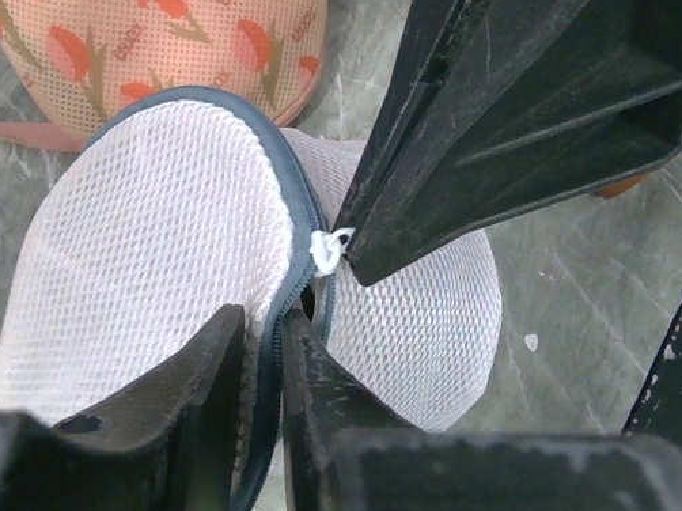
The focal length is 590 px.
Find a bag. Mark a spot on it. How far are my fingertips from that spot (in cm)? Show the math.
Where the fingertips would meet: at (262, 318), depth: about 14.9 cm
Bag: at (181, 222), depth: about 17.4 cm
Ahead = object depth - fingertip depth = 17.4 - 14.9 = 2.5 cm
Right of the fingertips: about -2.5 cm
Down from the fingertips: about -2.6 cm
Distance = sqrt(ahead^2 + right^2 + down^2) = sqrt(2.5^2 + (-2.5)^2 + (-2.6)^2) = 4.4 cm
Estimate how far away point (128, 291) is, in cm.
18.1
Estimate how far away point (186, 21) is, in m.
0.325
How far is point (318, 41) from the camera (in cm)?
35.6
